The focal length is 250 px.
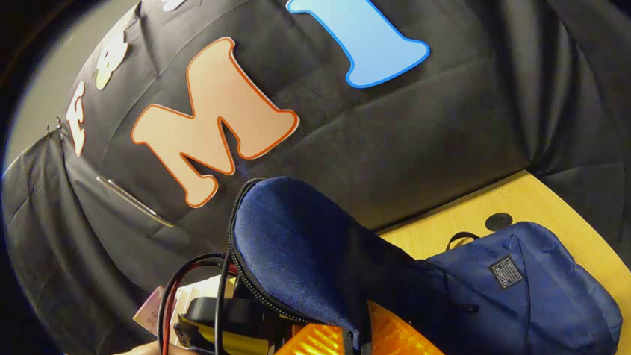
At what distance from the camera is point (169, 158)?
483 mm

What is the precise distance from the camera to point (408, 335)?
8.0 cm

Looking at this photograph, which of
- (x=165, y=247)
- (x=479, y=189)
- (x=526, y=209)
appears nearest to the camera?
(x=526, y=209)

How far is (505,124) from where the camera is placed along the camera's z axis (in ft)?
1.061

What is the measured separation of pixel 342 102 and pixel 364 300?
0.333m

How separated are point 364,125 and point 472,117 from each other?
0.189 metres

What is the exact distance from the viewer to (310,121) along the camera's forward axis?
395 millimetres

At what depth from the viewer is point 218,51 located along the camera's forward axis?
36.7 cm

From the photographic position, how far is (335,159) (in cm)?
42.2

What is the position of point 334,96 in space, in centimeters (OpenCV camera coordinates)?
(2.5, -14.9, 36.8)

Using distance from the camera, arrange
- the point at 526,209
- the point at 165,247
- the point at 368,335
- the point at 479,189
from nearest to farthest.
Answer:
1. the point at 368,335
2. the point at 526,209
3. the point at 479,189
4. the point at 165,247

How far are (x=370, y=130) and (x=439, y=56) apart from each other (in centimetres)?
18.7

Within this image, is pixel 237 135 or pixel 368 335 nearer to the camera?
pixel 368 335

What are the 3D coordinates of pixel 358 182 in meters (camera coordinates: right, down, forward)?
(0.079, 0.010, 0.439)

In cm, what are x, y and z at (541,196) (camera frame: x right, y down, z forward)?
(38.8, 2.3, 27.6)

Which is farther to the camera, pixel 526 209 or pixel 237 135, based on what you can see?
pixel 237 135

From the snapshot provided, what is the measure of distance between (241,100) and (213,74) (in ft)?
0.295

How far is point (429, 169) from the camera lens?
1.314 feet

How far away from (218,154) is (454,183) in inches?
18.48

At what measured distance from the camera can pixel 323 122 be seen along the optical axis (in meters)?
0.393

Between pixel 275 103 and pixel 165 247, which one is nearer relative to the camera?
pixel 275 103

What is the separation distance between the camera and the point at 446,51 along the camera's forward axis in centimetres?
29.1

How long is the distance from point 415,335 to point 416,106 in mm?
366
